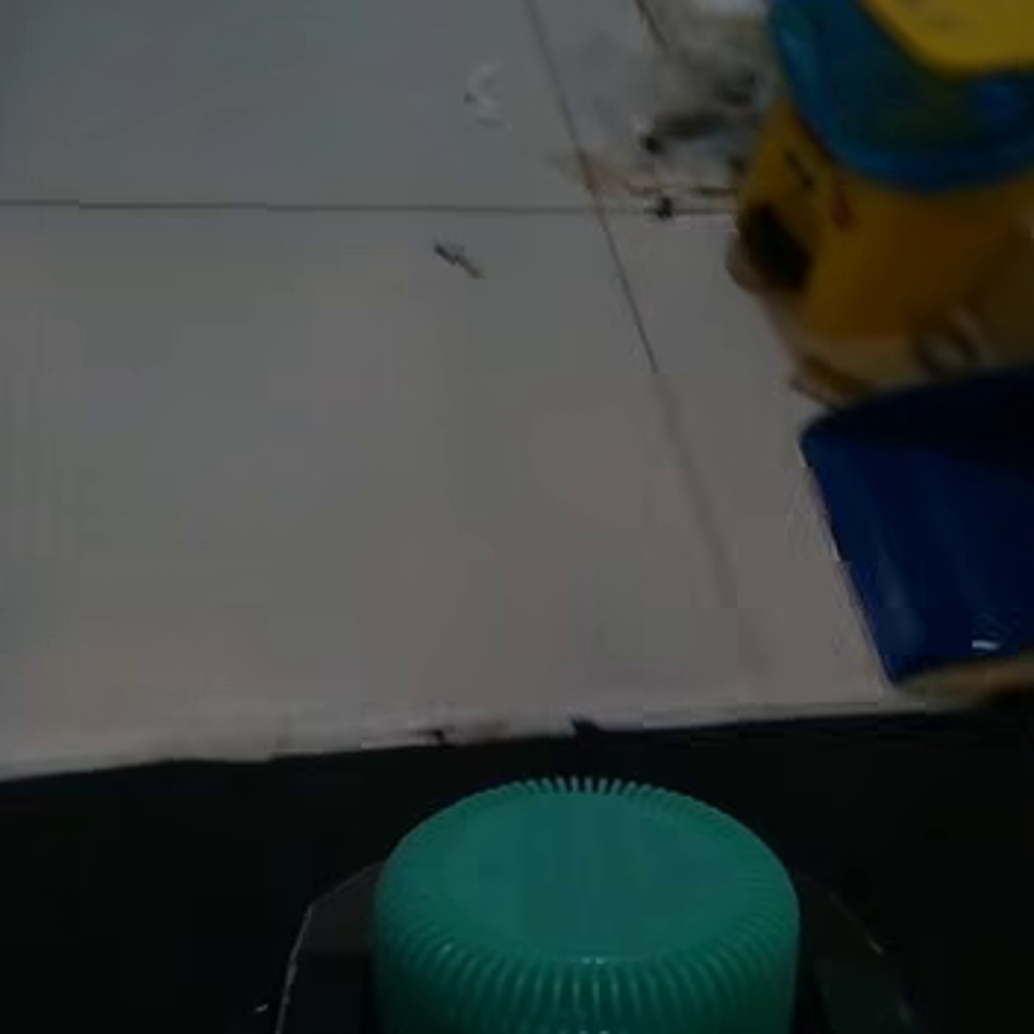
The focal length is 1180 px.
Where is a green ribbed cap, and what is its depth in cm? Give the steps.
Position in the image: (583, 935)
Opposite edges: (377, 991), (791, 991)
Apparent size = 791 - 377 = 414 px
Actual size ≈ 2.5 cm
Depth = focal length × actual size / apparent size = 1180 × 2.5 / 414 = 7.1 cm
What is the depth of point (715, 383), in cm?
93.3
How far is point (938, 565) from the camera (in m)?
0.86
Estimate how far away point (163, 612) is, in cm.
73.4
